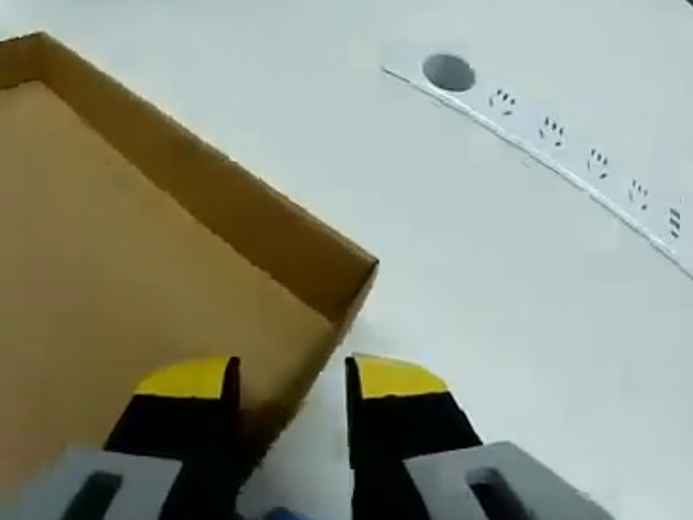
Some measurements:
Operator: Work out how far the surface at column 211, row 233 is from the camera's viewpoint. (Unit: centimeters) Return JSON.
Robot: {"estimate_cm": 18.9}
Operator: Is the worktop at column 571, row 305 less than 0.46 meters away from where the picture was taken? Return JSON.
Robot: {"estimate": true}
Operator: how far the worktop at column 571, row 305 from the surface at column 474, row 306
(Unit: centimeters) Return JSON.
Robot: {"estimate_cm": 6.3}
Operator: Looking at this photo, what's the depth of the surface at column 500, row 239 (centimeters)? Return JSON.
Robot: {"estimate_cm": 21.2}
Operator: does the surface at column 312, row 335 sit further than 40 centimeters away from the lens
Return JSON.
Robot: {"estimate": false}
